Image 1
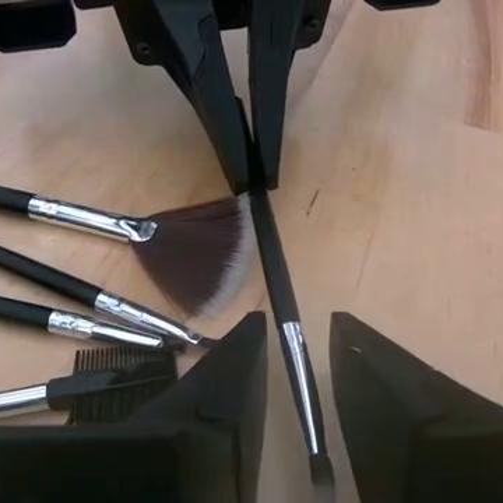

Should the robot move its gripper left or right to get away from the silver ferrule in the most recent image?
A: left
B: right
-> B: right
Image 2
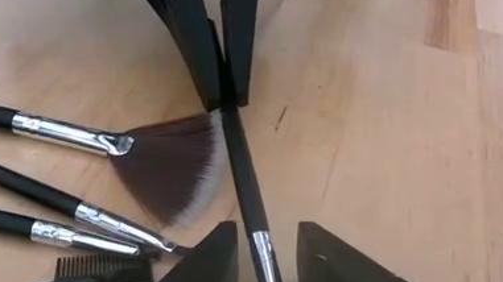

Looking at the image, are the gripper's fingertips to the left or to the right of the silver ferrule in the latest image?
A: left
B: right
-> B: right
